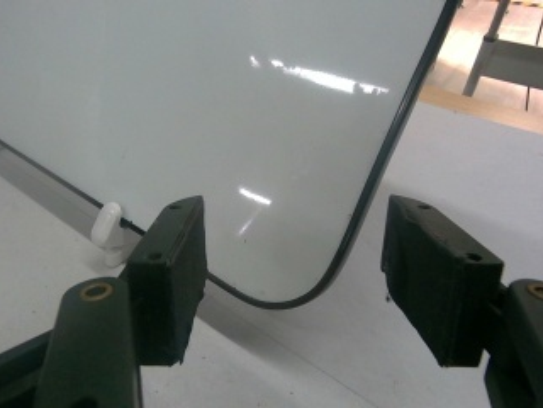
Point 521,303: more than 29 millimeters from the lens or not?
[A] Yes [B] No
A
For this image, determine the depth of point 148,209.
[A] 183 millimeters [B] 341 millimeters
A
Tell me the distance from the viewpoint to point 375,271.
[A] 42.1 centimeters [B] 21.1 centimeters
B
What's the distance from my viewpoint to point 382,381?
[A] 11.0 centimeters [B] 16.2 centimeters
B
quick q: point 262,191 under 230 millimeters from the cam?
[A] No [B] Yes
B
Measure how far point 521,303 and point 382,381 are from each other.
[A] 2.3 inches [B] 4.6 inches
B
